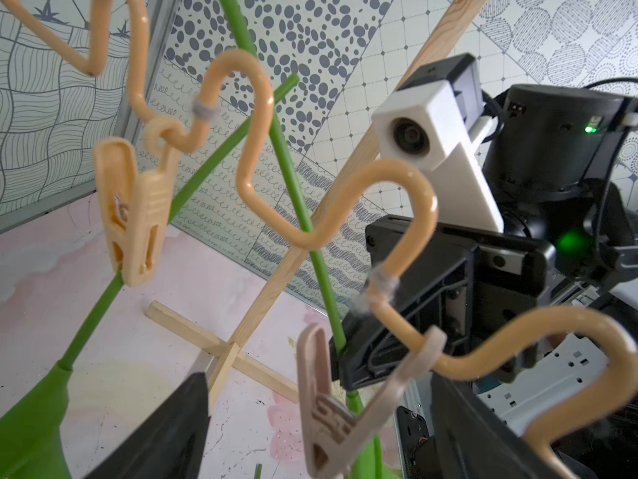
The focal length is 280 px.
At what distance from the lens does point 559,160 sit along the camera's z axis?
0.556 feet

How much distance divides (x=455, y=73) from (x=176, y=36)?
586 mm

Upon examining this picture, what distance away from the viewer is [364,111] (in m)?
0.537

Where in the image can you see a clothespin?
[328,418]

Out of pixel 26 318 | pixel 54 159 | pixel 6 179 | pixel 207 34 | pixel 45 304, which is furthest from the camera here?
pixel 207 34

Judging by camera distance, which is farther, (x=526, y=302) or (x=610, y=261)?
(x=610, y=261)

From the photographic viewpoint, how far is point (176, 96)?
0.557 meters

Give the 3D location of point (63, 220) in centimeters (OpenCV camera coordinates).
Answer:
(-41.8, -3.0, 46.0)

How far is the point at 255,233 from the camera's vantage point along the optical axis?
68.0 cm

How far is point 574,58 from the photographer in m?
0.472

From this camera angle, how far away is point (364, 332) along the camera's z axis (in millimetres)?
125

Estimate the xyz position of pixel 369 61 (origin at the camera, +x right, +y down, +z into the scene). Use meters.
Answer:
(0.092, -0.305, 0.499)

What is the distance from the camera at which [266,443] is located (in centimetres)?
39.5

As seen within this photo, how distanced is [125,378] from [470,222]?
41.8 cm

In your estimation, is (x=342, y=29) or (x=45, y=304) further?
(x=342, y=29)

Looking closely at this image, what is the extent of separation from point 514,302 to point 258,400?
40.0cm

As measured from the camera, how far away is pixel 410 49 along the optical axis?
1.591 feet

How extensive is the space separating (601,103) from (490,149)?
5.8 cm
